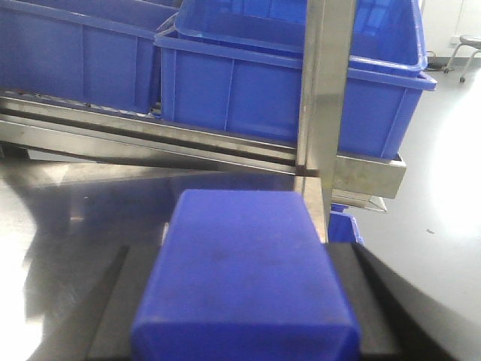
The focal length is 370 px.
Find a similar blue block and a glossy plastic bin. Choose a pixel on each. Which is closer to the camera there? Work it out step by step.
Similar blue block: at (244, 287), depth ≈ 7.9 cm
Glossy plastic bin: at (86, 50), depth ≈ 68.3 cm
Comparison: 7.9 < 68.3
Closer: similar blue block
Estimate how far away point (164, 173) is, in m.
0.615
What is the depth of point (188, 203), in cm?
11.2
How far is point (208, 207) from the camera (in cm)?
11.0
